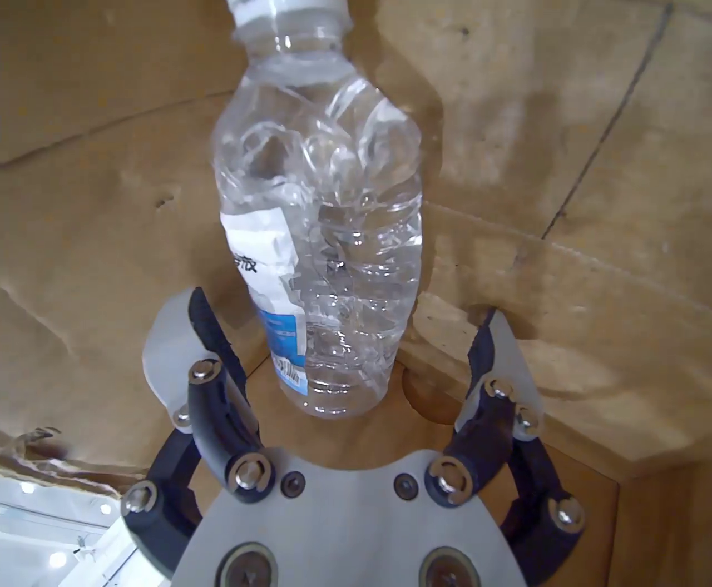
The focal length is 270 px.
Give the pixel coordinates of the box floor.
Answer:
(557, 165)

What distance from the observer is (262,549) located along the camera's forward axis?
5.4cm

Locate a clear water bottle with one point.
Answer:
[319,221]
